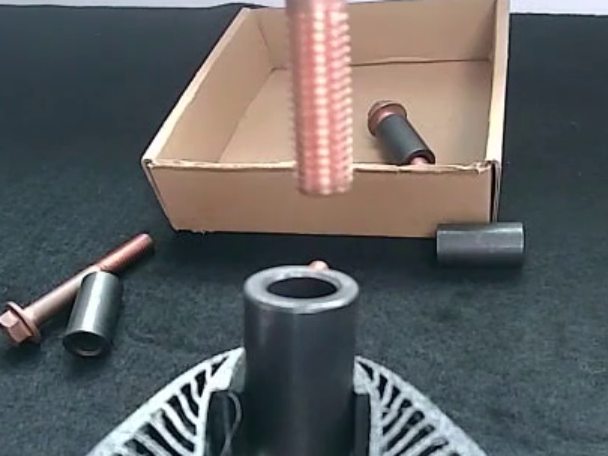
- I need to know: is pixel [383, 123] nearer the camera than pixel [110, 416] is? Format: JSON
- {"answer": false}
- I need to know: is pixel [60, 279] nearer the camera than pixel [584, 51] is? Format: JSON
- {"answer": true}
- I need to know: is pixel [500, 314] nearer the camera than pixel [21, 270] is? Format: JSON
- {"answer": true}
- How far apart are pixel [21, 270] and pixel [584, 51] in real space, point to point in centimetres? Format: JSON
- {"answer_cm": 32.8}
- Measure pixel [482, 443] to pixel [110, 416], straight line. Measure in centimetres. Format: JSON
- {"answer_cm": 13.7}
